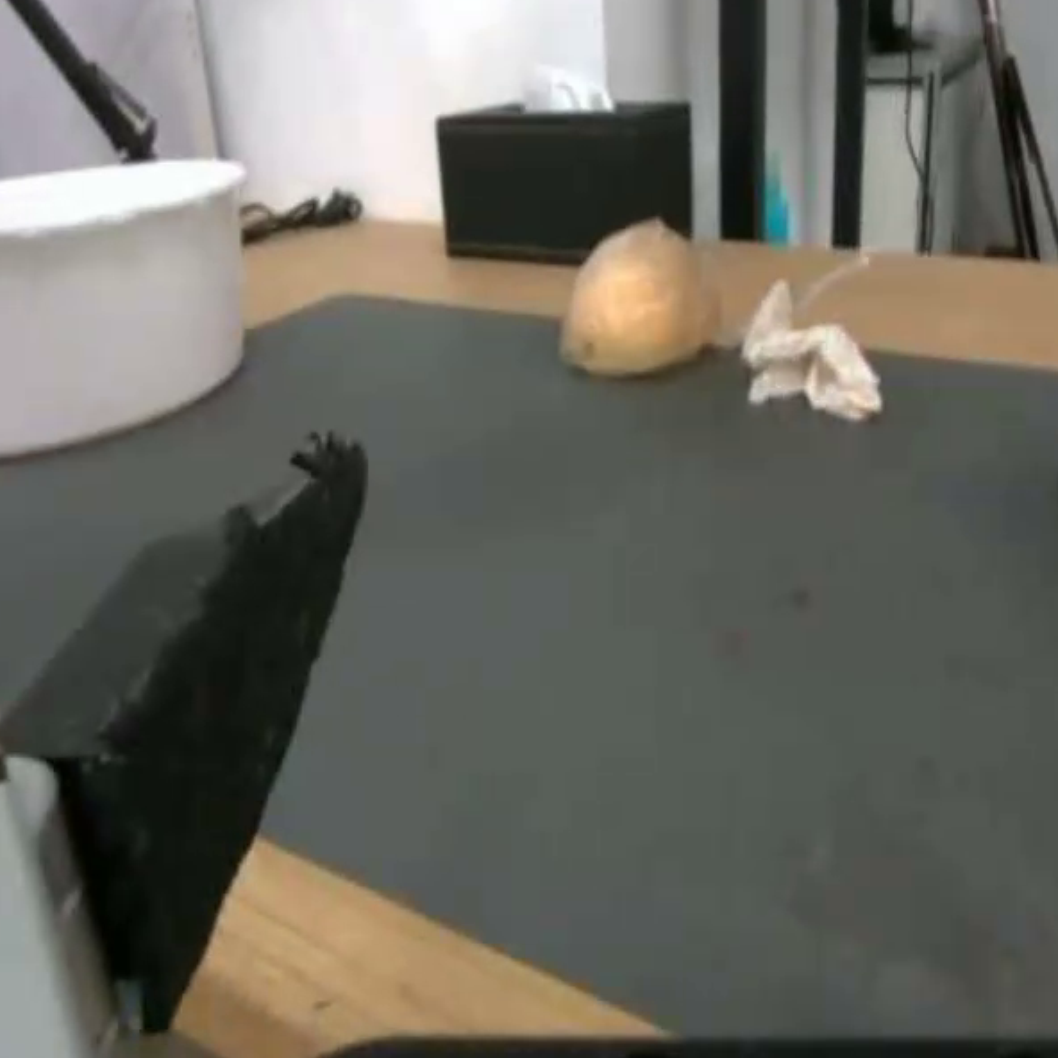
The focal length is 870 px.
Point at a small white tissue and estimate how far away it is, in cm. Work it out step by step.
Pixel: (817, 361)
Endpoints: (743, 338), (863, 358)
Size in the image = √((863 − 743)² + (358 − 338)²) = 122 px
Physical size ≈ 6.8 cm
Depth = focal length × physical size ÷ size in the image = 870 × 6.8 ÷ 122 = 48.5 cm
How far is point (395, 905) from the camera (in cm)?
22.4
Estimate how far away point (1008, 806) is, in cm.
24.0
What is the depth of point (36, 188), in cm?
59.0
